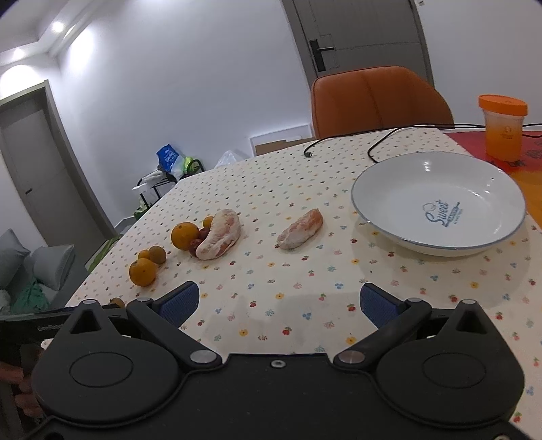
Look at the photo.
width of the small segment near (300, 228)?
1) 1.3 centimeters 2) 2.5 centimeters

2

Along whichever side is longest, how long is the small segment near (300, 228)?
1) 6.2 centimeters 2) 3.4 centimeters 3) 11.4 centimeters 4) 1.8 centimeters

1

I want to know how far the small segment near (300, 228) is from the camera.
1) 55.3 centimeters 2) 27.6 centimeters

2

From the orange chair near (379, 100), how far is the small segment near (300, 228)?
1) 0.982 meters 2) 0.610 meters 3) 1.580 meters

2

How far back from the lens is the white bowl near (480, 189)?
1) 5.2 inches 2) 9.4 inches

2

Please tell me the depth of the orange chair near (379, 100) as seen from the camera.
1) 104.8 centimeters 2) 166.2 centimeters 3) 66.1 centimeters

3

